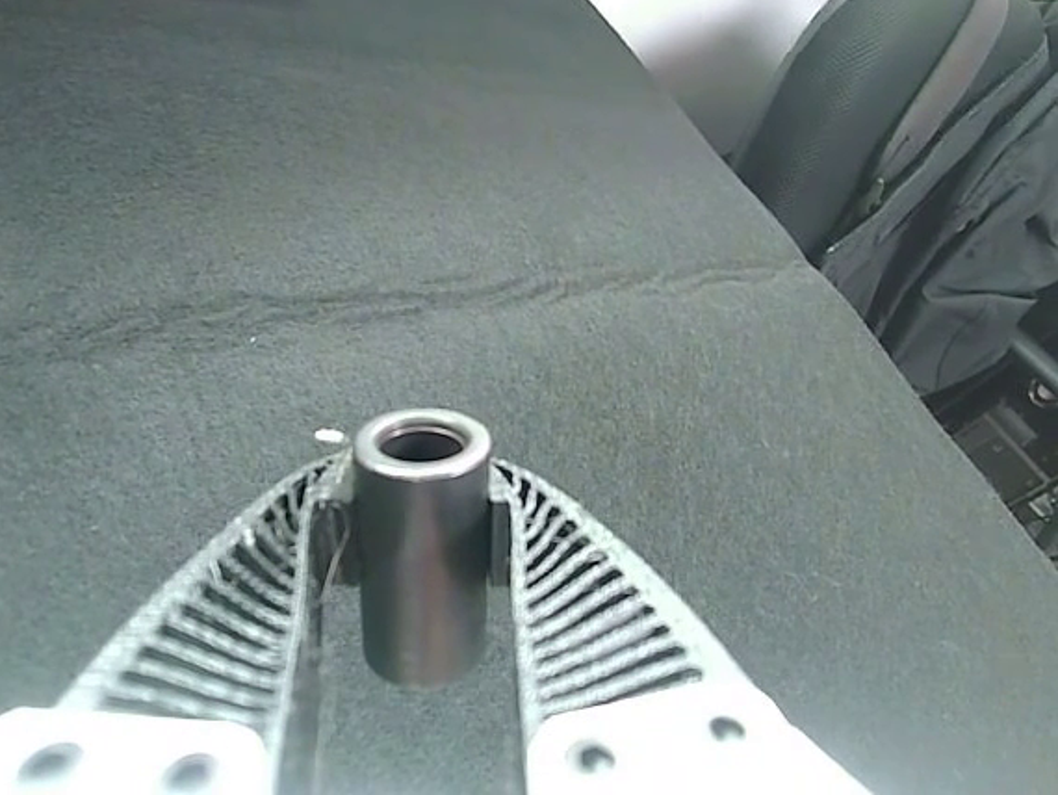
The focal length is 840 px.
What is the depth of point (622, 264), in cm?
39.8
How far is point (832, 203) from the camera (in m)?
0.67
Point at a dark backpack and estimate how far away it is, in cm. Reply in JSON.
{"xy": [930, 145], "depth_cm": 70.9}
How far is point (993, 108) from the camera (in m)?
0.74
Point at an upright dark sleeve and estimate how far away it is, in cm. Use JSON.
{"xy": [422, 554], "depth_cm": 11.9}
